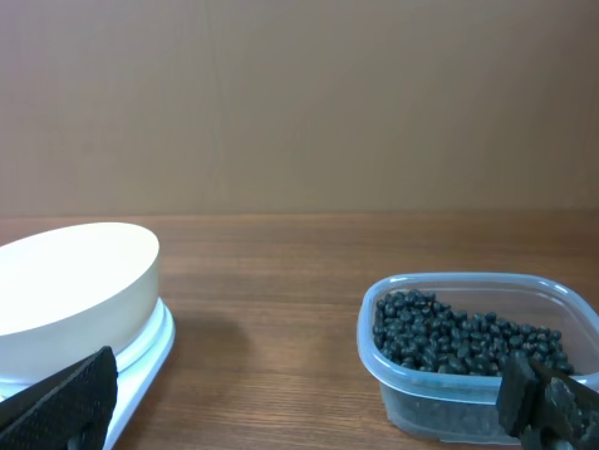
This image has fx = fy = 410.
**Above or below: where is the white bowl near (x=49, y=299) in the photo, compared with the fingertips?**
Above.

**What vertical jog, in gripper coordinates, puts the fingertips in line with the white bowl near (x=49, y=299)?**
151 mm down.

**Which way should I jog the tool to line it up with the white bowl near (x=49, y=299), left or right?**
Left.

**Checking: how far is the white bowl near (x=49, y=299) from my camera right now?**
~382 mm.

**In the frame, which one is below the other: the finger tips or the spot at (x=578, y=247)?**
The finger tips.

